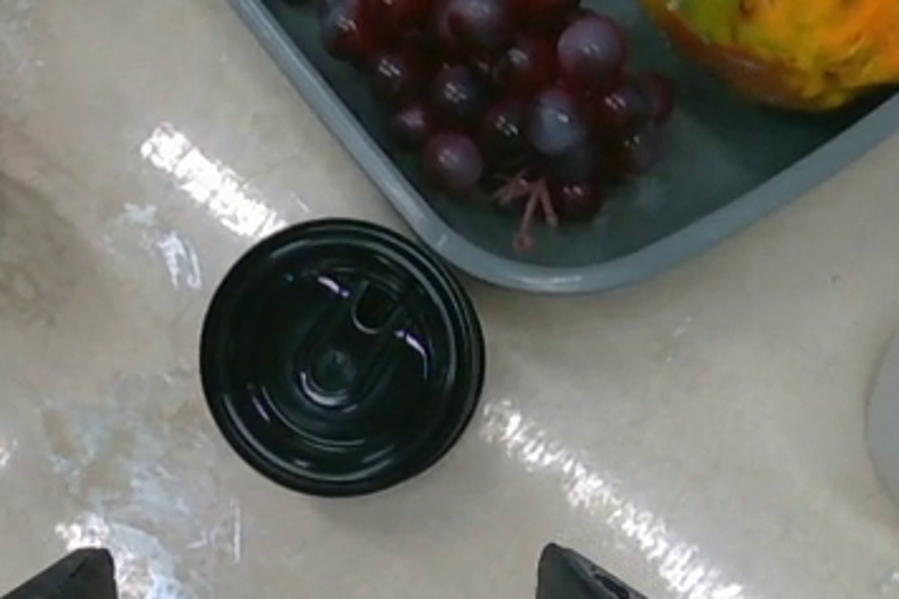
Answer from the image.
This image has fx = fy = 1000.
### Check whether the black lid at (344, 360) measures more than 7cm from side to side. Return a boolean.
True

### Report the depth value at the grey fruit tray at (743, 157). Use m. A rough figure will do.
0.35

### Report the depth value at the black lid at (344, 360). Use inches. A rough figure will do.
13

